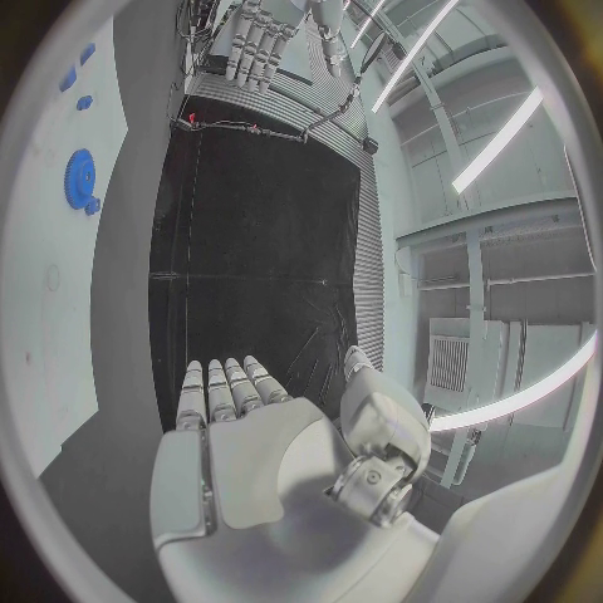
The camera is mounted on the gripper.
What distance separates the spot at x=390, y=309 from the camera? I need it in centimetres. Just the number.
167.7
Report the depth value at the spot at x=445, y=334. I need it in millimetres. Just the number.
1813
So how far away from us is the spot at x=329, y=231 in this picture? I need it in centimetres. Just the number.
116.6
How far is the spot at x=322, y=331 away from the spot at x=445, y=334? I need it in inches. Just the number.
80.9
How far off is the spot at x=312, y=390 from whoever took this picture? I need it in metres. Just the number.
1.047
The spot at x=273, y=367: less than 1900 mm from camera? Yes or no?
Yes.
